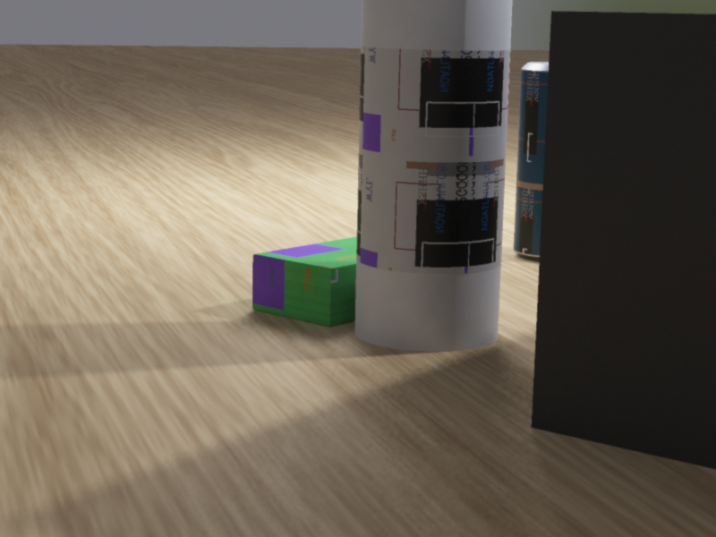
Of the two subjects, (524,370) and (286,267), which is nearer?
(524,370)

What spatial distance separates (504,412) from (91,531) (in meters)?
0.21

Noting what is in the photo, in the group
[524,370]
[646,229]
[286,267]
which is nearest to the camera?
[646,229]

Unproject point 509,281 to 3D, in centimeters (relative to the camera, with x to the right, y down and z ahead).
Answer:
(9.6, 0.8, 86.4)

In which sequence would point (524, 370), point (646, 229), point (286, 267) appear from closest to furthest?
point (646, 229) → point (524, 370) → point (286, 267)

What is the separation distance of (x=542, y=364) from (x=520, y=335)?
0.547 ft

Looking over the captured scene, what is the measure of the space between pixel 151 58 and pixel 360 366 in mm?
3465

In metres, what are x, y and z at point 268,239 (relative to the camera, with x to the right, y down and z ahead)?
(-0.065, -0.021, 0.998)

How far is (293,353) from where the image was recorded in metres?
0.67

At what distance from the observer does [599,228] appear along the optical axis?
20.97 inches

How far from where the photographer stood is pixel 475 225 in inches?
26.70

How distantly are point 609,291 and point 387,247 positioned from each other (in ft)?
0.56

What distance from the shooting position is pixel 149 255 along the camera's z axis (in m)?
0.93

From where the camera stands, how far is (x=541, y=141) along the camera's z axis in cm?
91.4

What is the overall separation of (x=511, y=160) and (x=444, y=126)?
89.4 cm

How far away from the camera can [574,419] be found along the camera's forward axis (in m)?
0.55

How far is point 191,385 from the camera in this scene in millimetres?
615

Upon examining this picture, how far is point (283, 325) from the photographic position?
73.3 centimetres

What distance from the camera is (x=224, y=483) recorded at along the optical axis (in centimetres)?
49.1

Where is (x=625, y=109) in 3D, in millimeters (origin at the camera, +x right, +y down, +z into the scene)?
(102, -61, 519)

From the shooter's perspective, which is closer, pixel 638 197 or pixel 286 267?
pixel 638 197

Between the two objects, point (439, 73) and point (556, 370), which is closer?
point (556, 370)

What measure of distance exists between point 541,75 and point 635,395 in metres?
0.41
